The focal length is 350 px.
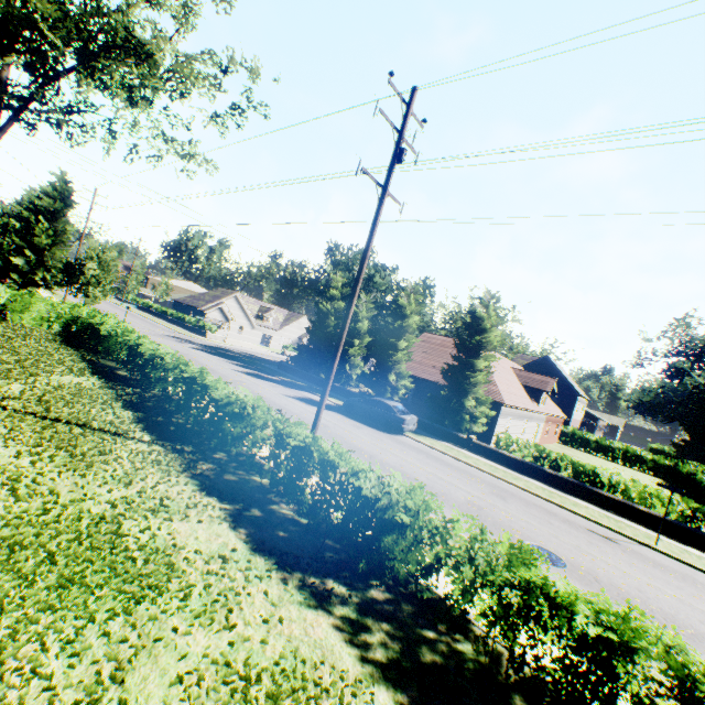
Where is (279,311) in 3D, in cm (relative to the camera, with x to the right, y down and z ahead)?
(-1456, -821, 7006)

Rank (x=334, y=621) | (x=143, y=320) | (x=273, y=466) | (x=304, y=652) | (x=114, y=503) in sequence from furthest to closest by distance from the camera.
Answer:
(x=143, y=320) > (x=273, y=466) > (x=114, y=503) > (x=334, y=621) > (x=304, y=652)

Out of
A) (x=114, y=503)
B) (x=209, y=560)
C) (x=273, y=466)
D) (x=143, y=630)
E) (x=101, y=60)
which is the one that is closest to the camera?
(x=143, y=630)

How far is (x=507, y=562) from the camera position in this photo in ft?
17.4

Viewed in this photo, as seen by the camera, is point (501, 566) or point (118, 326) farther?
point (118, 326)

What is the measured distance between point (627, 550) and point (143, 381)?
19.6 m

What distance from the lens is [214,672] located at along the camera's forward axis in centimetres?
417

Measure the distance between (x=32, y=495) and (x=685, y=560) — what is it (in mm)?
20018

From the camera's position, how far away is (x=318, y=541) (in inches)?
295

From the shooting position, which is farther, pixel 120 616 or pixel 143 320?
pixel 143 320

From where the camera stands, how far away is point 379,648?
17.1 ft

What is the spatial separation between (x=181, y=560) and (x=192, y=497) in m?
2.06

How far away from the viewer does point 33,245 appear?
3244 centimetres

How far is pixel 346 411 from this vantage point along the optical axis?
75.4 feet

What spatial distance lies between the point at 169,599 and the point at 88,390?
33.7 feet

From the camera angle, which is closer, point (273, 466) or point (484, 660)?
point (484, 660)

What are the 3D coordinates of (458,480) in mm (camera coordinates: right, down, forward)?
(4547, 5489, 15078)

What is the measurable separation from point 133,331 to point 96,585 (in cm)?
1537

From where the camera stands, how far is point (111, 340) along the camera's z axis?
18141 mm

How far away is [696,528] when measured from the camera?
15.8 meters

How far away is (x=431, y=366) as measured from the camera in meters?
30.4

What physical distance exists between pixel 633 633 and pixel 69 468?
9.92 metres

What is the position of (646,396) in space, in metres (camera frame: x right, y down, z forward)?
(58.77, 8.71, 70.56)
